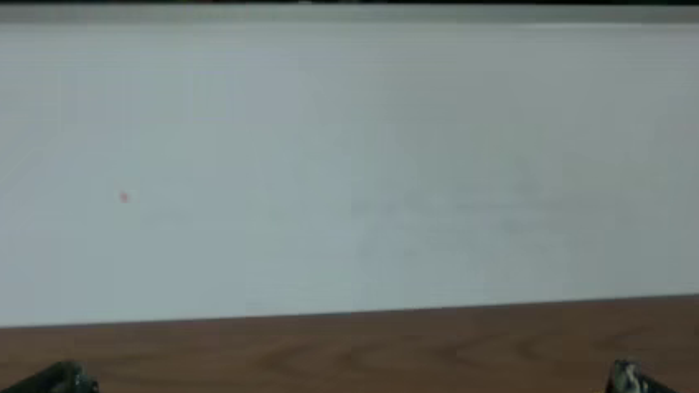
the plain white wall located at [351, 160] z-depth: 63.2 centimetres
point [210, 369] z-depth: 57.2 centimetres
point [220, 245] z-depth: 64.9 centimetres
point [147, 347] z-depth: 61.2 centimetres
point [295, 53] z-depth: 59.0 centimetres
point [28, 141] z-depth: 59.3 centimetres
